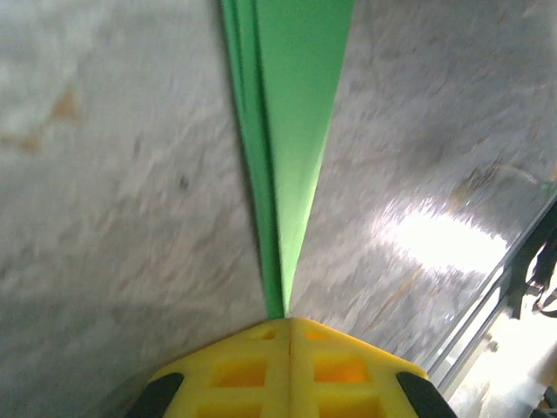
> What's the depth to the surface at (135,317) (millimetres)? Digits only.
68
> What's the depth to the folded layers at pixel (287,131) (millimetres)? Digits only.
77
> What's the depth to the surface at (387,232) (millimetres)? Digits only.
120
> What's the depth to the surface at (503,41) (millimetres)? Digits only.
136
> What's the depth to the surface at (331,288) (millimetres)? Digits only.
108
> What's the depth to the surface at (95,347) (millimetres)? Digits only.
64
